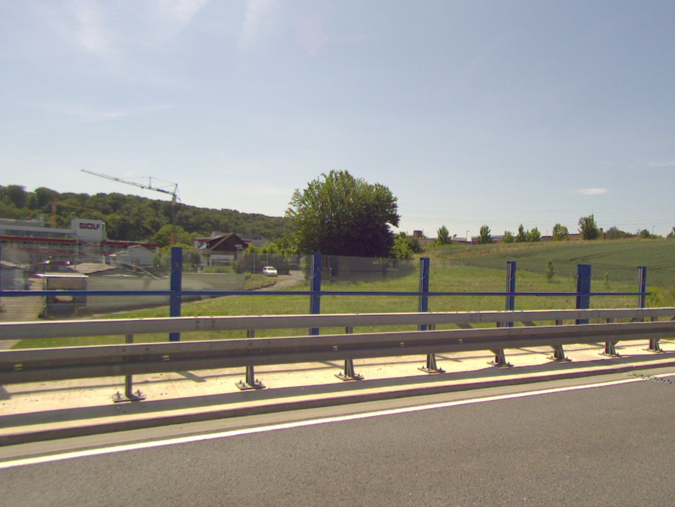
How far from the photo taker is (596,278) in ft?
197

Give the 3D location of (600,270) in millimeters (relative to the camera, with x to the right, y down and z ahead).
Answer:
(33039, 1948, 64204)

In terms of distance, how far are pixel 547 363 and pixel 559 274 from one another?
62727 millimetres

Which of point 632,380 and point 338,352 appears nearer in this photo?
point 338,352

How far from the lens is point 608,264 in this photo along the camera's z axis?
66989 millimetres

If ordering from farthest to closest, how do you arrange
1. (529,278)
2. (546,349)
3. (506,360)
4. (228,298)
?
1. (228,298)
2. (529,278)
3. (546,349)
4. (506,360)

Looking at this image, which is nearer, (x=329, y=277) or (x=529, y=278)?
(x=529, y=278)

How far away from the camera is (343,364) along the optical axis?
279 inches

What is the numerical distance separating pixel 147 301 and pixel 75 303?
8.21 meters

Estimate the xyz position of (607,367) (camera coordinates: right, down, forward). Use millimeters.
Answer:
(4283, 1726, 8028)

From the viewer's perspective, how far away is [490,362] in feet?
25.8

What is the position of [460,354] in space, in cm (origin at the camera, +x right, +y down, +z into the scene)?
(200, 157, 849)

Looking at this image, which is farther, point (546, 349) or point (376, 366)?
point (546, 349)

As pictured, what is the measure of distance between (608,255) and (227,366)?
78.1m

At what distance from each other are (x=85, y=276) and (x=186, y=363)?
71759mm

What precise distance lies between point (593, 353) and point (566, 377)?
1.82 meters

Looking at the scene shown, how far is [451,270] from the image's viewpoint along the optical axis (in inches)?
3005

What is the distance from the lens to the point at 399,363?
299 inches

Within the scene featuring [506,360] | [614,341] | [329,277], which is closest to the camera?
[506,360]

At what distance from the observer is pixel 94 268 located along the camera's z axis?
3119 inches

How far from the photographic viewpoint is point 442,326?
738 cm

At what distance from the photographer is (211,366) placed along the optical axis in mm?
7007

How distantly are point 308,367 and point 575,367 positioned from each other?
411 cm
